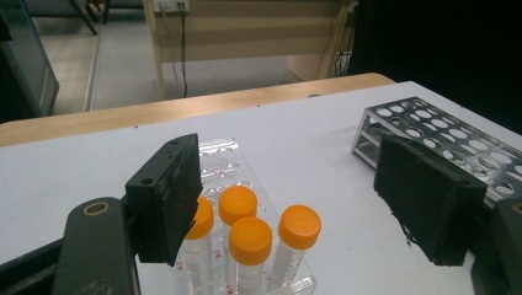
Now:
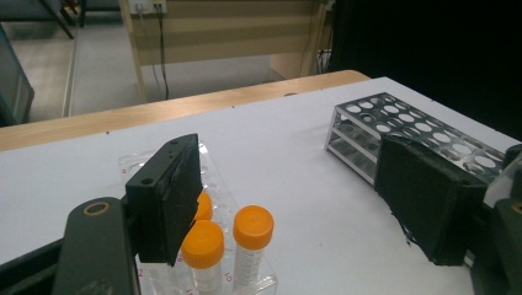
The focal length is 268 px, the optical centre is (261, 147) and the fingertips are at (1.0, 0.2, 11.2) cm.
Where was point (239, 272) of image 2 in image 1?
[278, 271]
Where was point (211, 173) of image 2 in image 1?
[244, 171]
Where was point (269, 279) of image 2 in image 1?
[308, 280]
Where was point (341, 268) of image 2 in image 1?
[371, 273]
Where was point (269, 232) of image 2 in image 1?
[316, 233]
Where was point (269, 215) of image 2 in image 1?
[316, 215]
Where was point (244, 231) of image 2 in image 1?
[292, 230]
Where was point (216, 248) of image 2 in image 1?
[266, 246]
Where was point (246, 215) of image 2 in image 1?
[294, 214]
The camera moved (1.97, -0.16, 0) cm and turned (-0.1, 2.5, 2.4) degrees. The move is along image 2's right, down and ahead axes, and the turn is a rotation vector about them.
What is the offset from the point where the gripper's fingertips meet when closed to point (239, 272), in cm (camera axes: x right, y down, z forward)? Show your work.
Match in image 1: (278, 271)
Lens distortion: small
Without the rotation = (278, 271) rotated by (0.1, -2.5, -2.4) degrees = (271, 270)
Shift in x = 271 - 239 = 32 px
Pixels from centre = 271 - 261 = 10 px
Depth = (focal length * move right - pixels from centre * move ahead) / shift = (268 * 1.97 - 10 * 0) / 32 = (527.96 - 0) / 32 = 527.96 / 32 = 16.5 cm
Right of the camera = (x - centre x) * depth / focal length = (239 - 261) * 16.5 / 268 = -1.4 cm
Down from the camera = (y - centre y) * depth / focal length = (272 - 147) * 16.5 / 268 = 7.7 cm
Offset = (right, down, depth) - fingertips = (-1.4, 7.7, 16.5) - (1.0, 0.2, 11.2) = (-2.4, 7.5, 5.3) cm
Between the fingers? no
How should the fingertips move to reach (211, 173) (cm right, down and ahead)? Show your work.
Match in image 1: (244, 171)
Lens distortion: small
Without the rotation = (244, 171) rotated by (0.1, -2.5, -2.4) degrees = (233, 172)
Shift in x = 233 - 211 = 22 px
Pixels from centre = 233 - 261 = -28 px
Depth = (focal length * move right - pixels from centre * move ahead) / shift = (268 * 1.97 - (-28) * 0) / 22 = (527.96 - 0) / 22 = 527.96 / 22 = 24.0 cm
Right of the camera = (x - centre x) * depth / focal length = (211 - 261) * 24.0 / 268 = -4.5 cm
Down from the camera = (y - centre y) * depth / focal length = (173 - 147) * 24.0 / 268 = 2.3 cm
Offset = (right, down, depth) - fingertips = (-4.5, 2.3, 24.0) - (1.0, 0.2, 11.2) = (-5.5, 2.1, 12.8) cm
Between the fingers? no
